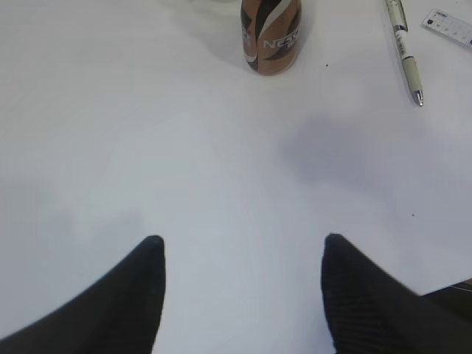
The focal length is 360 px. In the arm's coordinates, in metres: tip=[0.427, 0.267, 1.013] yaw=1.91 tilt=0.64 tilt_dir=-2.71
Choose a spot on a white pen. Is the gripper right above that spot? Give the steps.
White pen: pixel (410, 66)
Spot straight below the gripper: (255, 263)
Gap right in the image ≈ 0.163 m
Gap up in the image ≈ 0.203 m
Image right, in the arm's axes = (cos(yaw), sin(yaw)) = (cos(1.91), sin(1.91)) = (-0.333, 0.943)
Image up, in the arm's axes = (-sin(yaw), cos(yaw)) = (-0.943, -0.333)
Move = gap right × image right + gap up × image up = 0.163 × (-0.333, 0.943) + 0.203 × (-0.943, -0.333) = (-0.246, 0.086) m
New position = tip + move = (0.427, 0.267) + (-0.246, 0.086) = (0.181, 0.353) m
Length of the move = √((-0.246)² + 0.086²) = 0.261 m
Lined up (within 0.02 m)? 0.261 ≥ 0.02, so no
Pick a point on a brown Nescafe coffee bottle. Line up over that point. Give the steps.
Brown Nescafe coffee bottle: pixel (271, 21)
Spot straight below the gripper: (255, 263)
Gap right in the image ≈ 0.015 m
Gap up in the image ≈ 0.198 m
Image right, in the arm's axes = (cos(yaw), sin(yaw)) = (cos(1.91), sin(1.91)) = (-0.333, 0.943)
Image up, in the arm's axes = (-sin(yaw), cos(yaw)) = (-0.943, -0.333)
Move = gap right × image right + gap up × image up = 0.015 × (-0.333, 0.943) + 0.198 × (-0.943, -0.333) = (-0.192, -0.052) m
New position = tip + move = (0.427, 0.267) + (-0.192, -0.052) = (0.235, 0.215) m
Length of the move = √((-0.192)² + (-0.052)²) = 0.199 m
Lined up already (within 0.02 m)? 0.199 ≥ 0.02, so no
